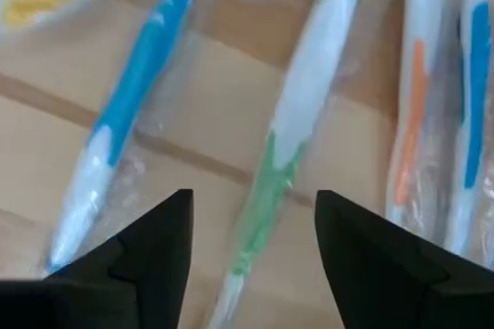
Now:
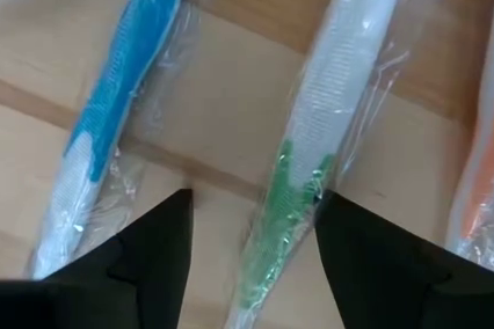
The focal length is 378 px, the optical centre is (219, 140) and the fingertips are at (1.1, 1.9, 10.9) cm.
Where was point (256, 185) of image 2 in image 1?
[241, 169]
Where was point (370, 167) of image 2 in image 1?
[328, 150]
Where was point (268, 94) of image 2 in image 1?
[249, 97]
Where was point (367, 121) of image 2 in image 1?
[325, 115]
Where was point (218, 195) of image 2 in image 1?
[212, 178]
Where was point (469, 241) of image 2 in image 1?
[402, 207]
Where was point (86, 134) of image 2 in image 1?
[106, 130]
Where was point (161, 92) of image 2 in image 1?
[166, 96]
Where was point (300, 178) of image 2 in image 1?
[278, 162]
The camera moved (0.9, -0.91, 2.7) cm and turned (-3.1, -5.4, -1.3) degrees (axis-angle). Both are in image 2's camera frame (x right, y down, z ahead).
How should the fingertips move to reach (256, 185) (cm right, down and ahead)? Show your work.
In image 1: (241, 169)
Lens distortion: small
Corrected for the turn = (241, 169) rotated by (3.1, 5.4, 1.3) degrees = (277, 150)
Shift in y = 150 - 185 = -35 px
Pixels from centre = 150 - 140 = 10 px
Depth = (focal length · move down - pixels from centre · move ahead) / shift = (378 · (-0.91) - 10 · 2.7) / (-35) = (-343.98 - 27) / (-35) = -370.98 / (-35) = 10.6 cm
Right of the camera = (x - centre x) · depth / focal length = (256 - 219) · 10.6 / 378 = 1.0 cm
Down from the camera = (y - centre y) · depth / focal length = (185 - 140) · 10.6 / 378 = 1.3 cm
From the fingertips = (right, down, depth) - fingertips = (1.0, 1.3, 10.6) - (1.1, 1.9, 10.9) = (-0.1, -0.6, -0.3) cm
Between the fingers? yes
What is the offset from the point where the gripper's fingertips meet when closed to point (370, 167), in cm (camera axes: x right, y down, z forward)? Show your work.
In image 1: (328, 150)
Lens distortion: small
Corrected for the turn = (328, 150) rotated by (3.1, 5.4, 1.3) degrees = (368, 132)
Shift in y = 132 - 167 = -35 px
Pixels from centre = 132 - 140 = -8 px
Depth = (focal length · move down - pixels from centre · move ahead) / shift = (378 · (-0.91) - (-8) · 2.7) / (-35) = (-343.98 - (-21.6)) / (-35) = -322.38 / (-35) = 9.2 cm
Right of the camera = (x - centre x) · depth / focal length = (370 - 219) · 9.2 / 378 = 3.7 cm
Down from the camera = (y - centre y) · depth / focal length = (167 - 140) · 9.2 / 378 = 0.7 cm
From the fingertips = (right, down, depth) - fingertips = (3.7, 0.7, 9.2) - (1.1, 1.9, 10.9) = (2.6, -1.2, -1.7) cm
Between the fingers? maybe
